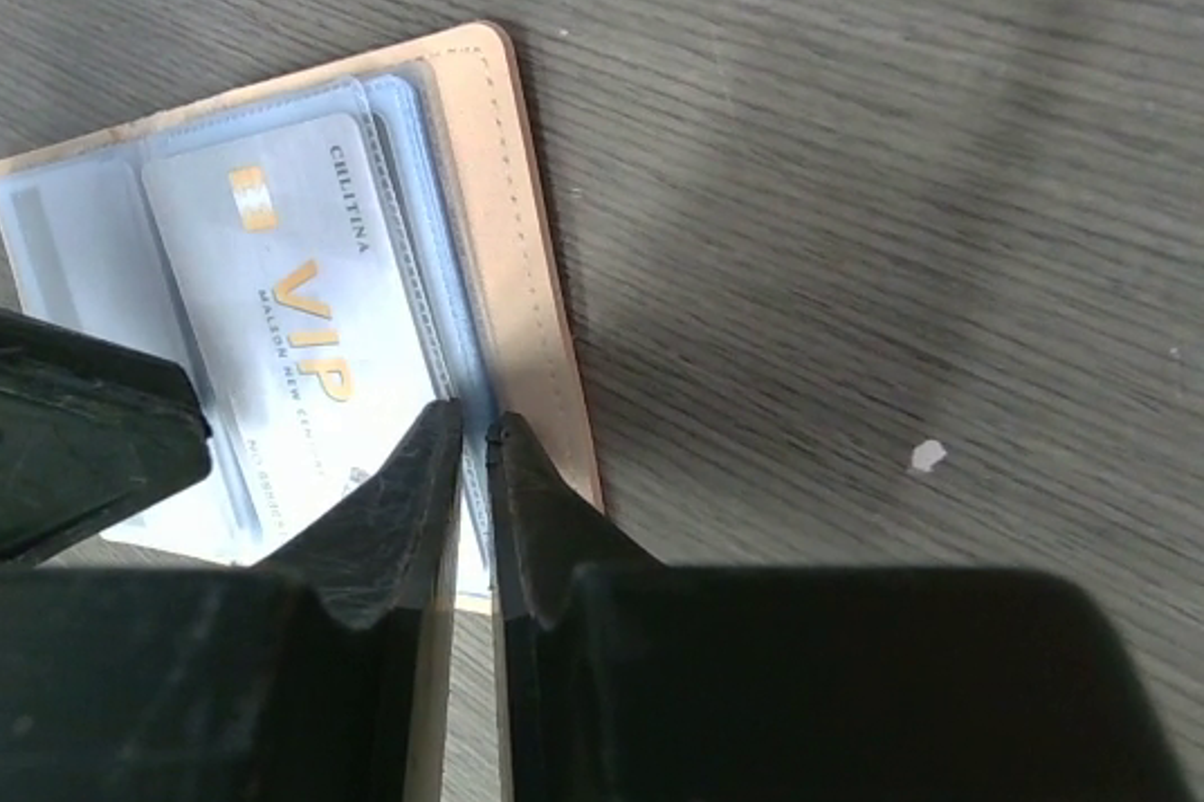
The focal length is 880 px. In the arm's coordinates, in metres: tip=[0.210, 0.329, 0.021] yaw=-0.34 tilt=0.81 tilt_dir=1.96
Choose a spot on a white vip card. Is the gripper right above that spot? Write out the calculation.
White vip card: pixel (272, 228)
Where the gripper would land: (472, 428)
Error right in the picture ≈ -0.040 m
Error up in the picture ≈ 0.030 m
Picture right, in the arm's axes = (cos(yaw), sin(yaw)) = (cos(-0.34), sin(-0.34)) = (0.943, -0.333)
Picture up, in the arm's axes = (-sin(yaw), cos(yaw)) = (0.333, 0.943)
Move = error right * picture right + error up * picture up = -0.040 * (0.943, -0.333) + 0.030 * (0.333, 0.943) = (-0.028, 0.042) m
Goal = tip + move = (0.210, 0.329) + (-0.028, 0.042) = (0.182, 0.371) m
Distance to move = sqrt((-0.028)^2 + 0.042^2) = 0.050 m
Lined up (within 0.02 m)? 0.050 >= 0.02, so no
